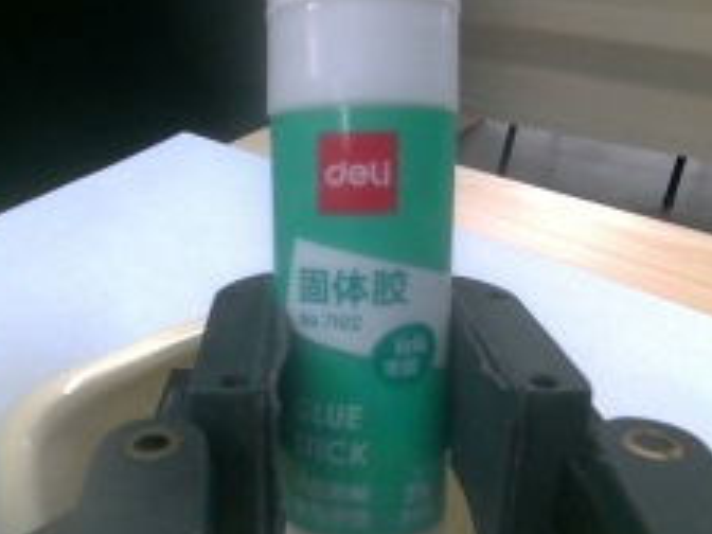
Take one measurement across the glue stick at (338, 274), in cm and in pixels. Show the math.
True size ≈ 2.2 cm
Edges: (278, 274), (446, 274)
Size in pixels = 446 - 278 = 168 px
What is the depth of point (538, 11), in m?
1.337
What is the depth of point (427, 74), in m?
0.085
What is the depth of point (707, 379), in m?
0.257
